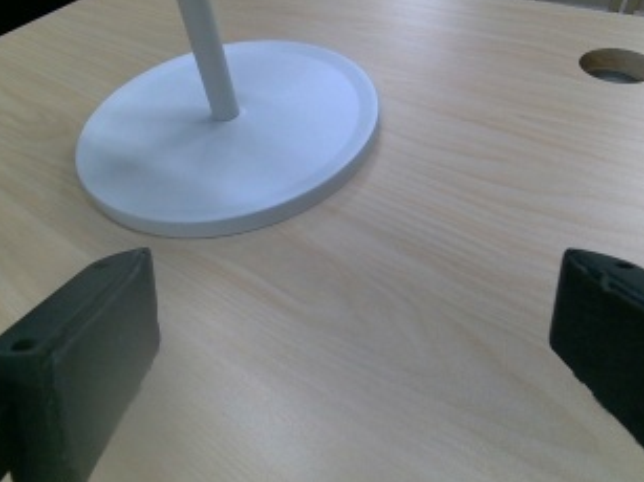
> Does the point at (103, 9) appear deeper in the image than the point at (5, 462)?
Yes
> How far from the camera would you say the point at (164, 154) is? Tell me briefly.
Depth: 29.1 cm.
> How far away does the point at (170, 154) sit from the point where this was shot? Tell me briefly.
Roughly 29.0 cm.
> What distance separates the point at (223, 459) from the camera? Tell me briefly.
17.5 cm, roughly.
